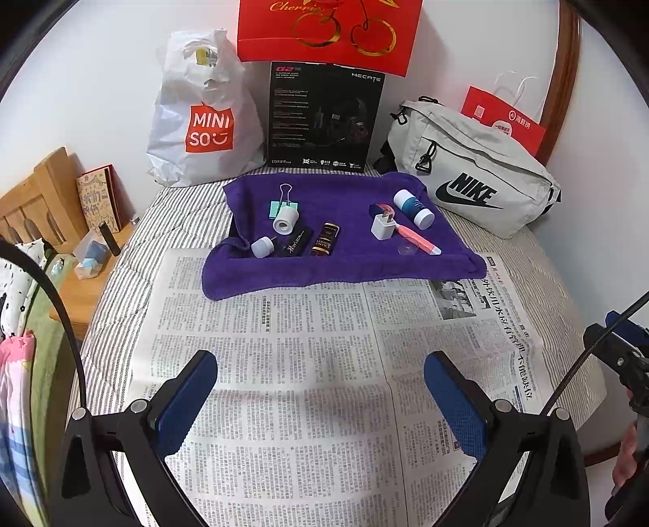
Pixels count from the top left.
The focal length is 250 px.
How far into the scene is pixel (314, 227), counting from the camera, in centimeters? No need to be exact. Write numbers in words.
Thirty-six centimetres
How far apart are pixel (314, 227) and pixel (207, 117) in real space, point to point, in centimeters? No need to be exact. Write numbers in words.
Twenty-seven centimetres
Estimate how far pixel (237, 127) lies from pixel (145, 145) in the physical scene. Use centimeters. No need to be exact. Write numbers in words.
Thirty-six centimetres
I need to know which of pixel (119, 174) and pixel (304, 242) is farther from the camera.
Pixel (119, 174)
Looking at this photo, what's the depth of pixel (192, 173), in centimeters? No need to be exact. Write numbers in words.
Forty centimetres
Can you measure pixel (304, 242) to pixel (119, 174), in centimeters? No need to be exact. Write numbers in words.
Sixty-six centimetres
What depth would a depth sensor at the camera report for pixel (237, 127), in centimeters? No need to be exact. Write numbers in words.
Thirty-four centimetres
